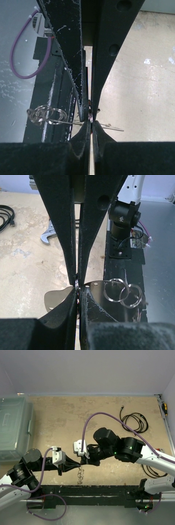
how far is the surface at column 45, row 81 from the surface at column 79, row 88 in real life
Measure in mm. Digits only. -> 306
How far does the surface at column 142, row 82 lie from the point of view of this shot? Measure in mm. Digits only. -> 422
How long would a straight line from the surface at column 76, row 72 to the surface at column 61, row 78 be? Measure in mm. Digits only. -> 307
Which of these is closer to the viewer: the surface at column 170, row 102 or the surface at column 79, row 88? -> surface at column 79, row 88
